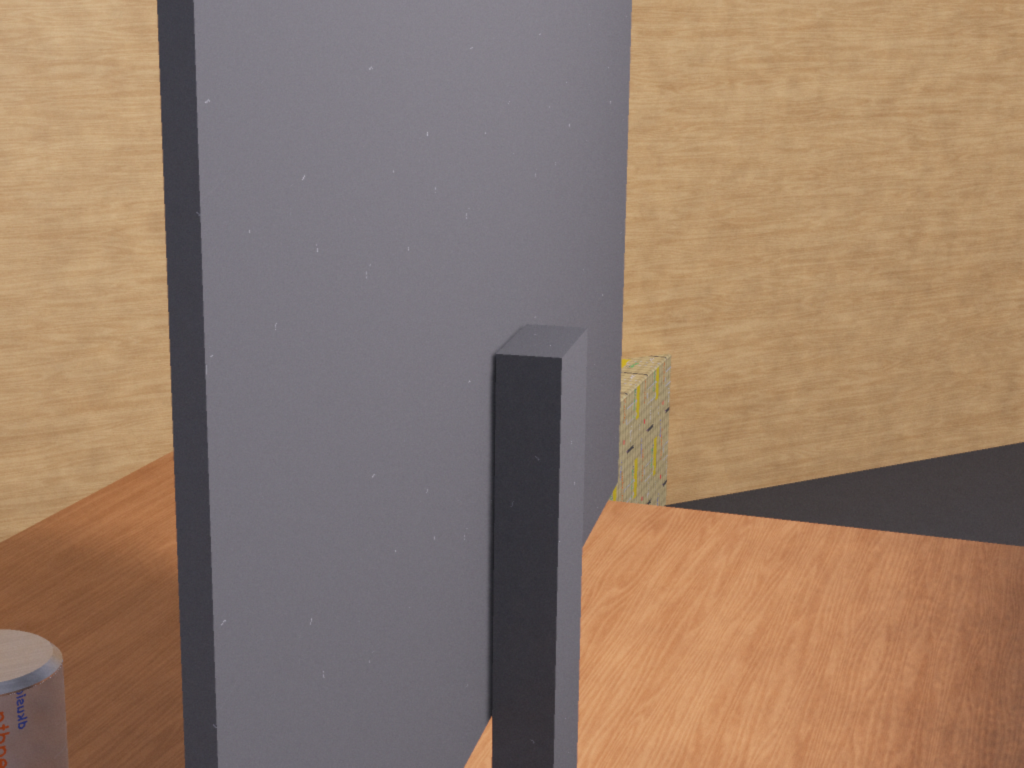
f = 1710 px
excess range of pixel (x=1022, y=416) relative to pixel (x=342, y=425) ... 4.062 m
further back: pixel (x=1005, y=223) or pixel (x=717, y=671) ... pixel (x=1005, y=223)
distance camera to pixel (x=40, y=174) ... 3.090 m
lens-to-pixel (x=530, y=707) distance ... 0.667 m
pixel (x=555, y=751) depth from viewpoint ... 0.673 m
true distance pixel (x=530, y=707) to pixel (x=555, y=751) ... 0.022 m
